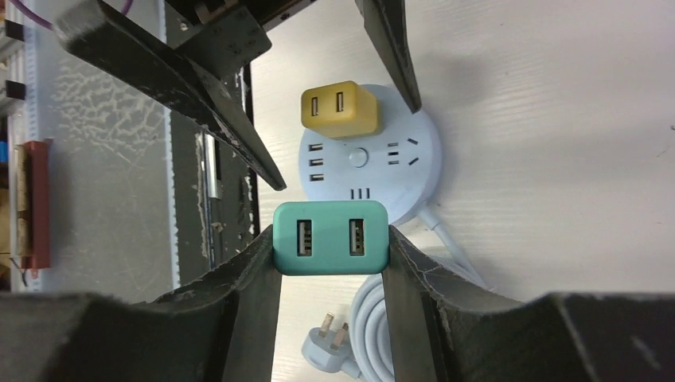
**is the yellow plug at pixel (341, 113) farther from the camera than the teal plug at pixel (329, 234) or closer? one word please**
farther

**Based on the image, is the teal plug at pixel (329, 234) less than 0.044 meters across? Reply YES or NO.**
YES

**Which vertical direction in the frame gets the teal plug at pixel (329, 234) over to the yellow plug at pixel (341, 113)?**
up

